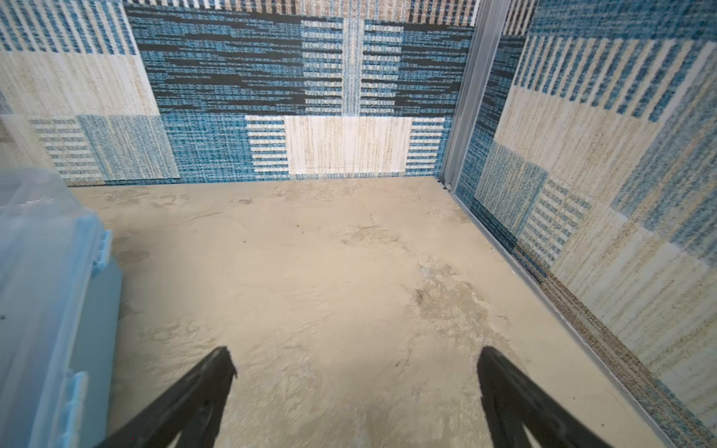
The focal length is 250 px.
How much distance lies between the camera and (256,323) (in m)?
0.256

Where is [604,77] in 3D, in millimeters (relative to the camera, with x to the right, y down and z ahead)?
(273, -147, 275)

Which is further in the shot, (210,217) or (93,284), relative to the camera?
(210,217)

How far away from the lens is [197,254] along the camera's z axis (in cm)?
32.7

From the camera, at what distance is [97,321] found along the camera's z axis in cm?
20.5

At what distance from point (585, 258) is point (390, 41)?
423 millimetres

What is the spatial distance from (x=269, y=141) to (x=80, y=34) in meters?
0.293

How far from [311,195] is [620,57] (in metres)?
0.420

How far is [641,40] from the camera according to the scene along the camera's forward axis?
0.799 ft

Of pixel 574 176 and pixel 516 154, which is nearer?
pixel 574 176

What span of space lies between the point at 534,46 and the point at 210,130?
54.0cm

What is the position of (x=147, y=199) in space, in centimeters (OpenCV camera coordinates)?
(-34.3, -3.3, 41.7)

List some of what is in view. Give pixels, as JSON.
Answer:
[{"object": "case", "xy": [39, 272]}]

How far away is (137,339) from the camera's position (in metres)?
0.236

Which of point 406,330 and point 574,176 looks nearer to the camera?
point 406,330

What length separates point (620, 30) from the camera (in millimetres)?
259

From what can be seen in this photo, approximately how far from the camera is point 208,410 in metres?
0.082

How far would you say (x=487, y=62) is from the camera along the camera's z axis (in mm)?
444
